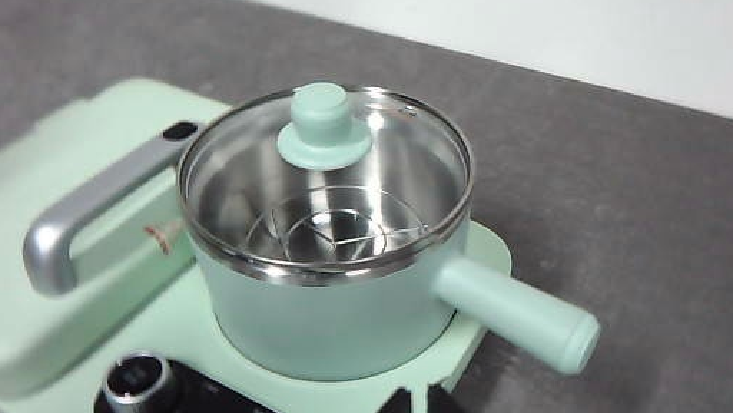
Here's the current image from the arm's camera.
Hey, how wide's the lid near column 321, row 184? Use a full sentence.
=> The width across the lid near column 321, row 184 works out to 3.9 inches.
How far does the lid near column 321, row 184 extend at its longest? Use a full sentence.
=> The true length of the lid near column 321, row 184, not its pixel size, is 5.9 inches.
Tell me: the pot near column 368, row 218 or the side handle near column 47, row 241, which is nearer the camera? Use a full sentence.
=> In this photo, of the pot near column 368, row 218 and the side handle near column 47, row 241, the one closer to the camera is the side handle.
